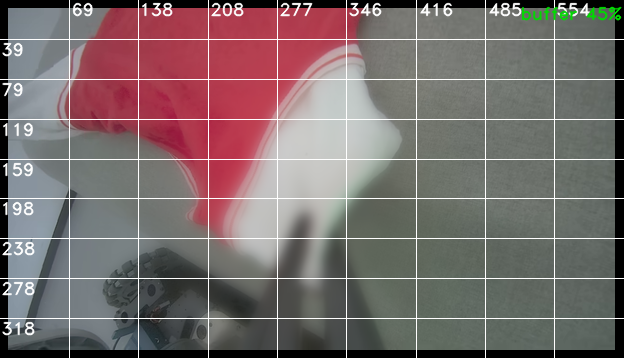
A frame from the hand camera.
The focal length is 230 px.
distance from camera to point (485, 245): 5.6 inches
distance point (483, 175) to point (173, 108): 9.4 inches
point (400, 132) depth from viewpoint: 6.4 inches
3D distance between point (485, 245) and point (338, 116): 4.7 inches
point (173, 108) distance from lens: 7.8 inches
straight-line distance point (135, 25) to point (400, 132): 11.7 inches
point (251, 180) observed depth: 6.1 inches
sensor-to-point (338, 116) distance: 5.6 inches
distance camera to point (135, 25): 9.7 inches
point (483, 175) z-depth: 5.7 inches
